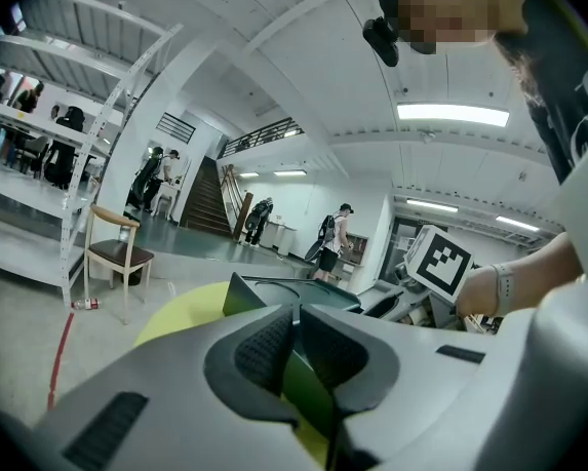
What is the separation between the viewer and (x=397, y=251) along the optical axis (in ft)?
15.804

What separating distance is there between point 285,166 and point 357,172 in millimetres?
2221

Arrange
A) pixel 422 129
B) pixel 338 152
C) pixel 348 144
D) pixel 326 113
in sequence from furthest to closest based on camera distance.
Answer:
pixel 338 152 > pixel 348 144 > pixel 326 113 > pixel 422 129

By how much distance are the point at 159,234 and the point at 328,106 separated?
10.123ft

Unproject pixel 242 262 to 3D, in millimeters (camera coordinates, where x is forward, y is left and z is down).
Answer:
(2159, 736, 387)

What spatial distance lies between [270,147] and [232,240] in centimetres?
261.2

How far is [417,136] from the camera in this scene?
164.2 cm

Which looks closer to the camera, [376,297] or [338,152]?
[338,152]

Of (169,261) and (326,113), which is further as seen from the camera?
(326,113)

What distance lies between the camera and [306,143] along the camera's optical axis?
2964 mm

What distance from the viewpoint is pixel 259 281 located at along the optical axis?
280 mm

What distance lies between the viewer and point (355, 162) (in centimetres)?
317.0

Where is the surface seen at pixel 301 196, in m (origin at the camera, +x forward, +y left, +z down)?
(4.343, -0.205, -1.117)

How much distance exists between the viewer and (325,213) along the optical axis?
12.495 ft

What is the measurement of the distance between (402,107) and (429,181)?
236.0cm

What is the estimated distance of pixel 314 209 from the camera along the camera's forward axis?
4.021 metres

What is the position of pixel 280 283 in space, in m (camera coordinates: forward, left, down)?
(0.310, 0.027, 0.099)

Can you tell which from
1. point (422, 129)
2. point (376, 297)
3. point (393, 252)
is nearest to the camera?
point (422, 129)

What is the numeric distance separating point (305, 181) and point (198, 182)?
2.826 meters

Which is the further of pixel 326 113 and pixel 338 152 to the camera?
pixel 338 152

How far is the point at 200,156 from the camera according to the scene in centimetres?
282.1

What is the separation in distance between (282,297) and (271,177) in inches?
215.54

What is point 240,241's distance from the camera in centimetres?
375.8
